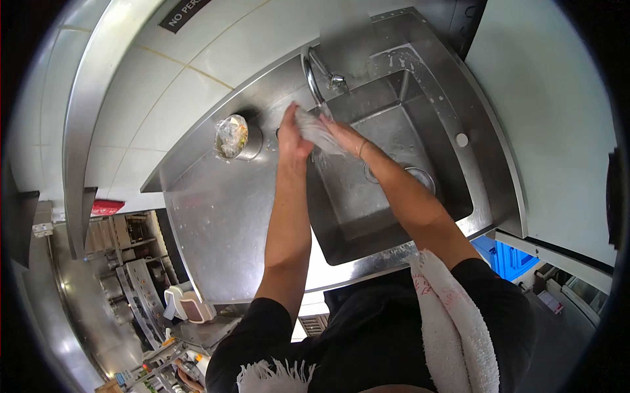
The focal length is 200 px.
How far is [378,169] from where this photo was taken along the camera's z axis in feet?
1.421

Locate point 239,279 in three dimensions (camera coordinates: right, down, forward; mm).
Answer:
(-314, 340, 764)

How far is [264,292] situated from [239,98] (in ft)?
1.869

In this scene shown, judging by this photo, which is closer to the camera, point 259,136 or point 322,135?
point 322,135

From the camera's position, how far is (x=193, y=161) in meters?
0.805

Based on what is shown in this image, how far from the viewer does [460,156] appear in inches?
18.86

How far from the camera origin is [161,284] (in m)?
1.979

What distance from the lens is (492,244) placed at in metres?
0.670

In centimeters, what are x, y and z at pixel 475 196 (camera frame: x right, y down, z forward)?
(49.3, -0.8, 46.9)

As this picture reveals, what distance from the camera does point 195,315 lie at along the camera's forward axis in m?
1.242

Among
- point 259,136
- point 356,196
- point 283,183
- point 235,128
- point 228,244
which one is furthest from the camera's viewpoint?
point 356,196

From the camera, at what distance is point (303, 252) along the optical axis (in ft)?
1.347

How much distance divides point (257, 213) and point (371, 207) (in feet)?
1.636

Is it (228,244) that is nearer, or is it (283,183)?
(283,183)

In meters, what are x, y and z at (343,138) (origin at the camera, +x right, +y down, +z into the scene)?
(0.071, -0.146, 0.471)

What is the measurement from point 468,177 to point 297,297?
572 mm

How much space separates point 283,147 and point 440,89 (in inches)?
20.33

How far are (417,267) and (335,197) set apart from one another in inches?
25.87

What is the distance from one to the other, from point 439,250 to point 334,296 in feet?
1.560

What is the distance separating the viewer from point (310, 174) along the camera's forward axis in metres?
0.909

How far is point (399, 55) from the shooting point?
1.647ft

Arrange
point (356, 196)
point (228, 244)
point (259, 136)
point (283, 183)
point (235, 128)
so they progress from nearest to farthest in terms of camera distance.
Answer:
point (283, 183) → point (235, 128) → point (259, 136) → point (228, 244) → point (356, 196)

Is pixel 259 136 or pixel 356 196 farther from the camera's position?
pixel 356 196
